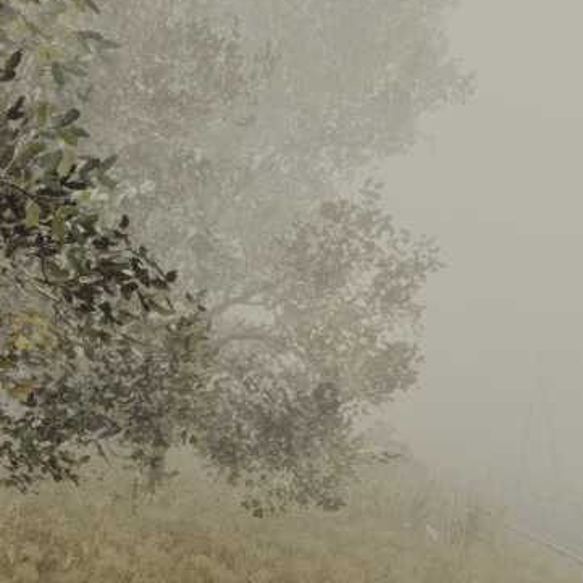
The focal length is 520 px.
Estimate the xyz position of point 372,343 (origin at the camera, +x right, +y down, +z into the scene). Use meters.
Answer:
(1.88, 1.32, 12.45)

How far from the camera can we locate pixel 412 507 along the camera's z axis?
16.3m

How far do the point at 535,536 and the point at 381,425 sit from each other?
34.4 ft

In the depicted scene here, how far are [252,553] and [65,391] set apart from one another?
5734 mm

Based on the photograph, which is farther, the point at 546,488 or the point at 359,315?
the point at 546,488

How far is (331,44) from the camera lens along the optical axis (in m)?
15.2

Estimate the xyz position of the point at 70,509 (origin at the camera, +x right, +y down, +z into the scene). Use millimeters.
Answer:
(-5151, 5084, 10963)

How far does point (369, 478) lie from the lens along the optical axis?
1884 cm

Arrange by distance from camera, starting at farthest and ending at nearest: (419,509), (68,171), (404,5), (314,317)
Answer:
1. (419,509)
2. (404,5)
3. (314,317)
4. (68,171)

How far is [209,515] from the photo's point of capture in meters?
12.6

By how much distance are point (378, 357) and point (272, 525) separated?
513cm

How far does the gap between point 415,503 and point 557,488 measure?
80.4 feet

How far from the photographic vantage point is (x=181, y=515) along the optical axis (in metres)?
12.5

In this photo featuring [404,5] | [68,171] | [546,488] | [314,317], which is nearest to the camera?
[68,171]

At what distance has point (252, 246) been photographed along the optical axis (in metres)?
19.4

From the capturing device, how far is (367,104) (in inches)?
662

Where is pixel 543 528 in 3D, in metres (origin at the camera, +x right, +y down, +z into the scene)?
(10.77, 10.30, 21.79)

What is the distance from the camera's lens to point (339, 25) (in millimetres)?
13999

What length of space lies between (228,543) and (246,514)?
14.4ft

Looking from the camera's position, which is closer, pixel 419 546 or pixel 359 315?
pixel 359 315

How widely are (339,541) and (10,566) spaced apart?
322 inches

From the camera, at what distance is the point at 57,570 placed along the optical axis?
24.7 feet
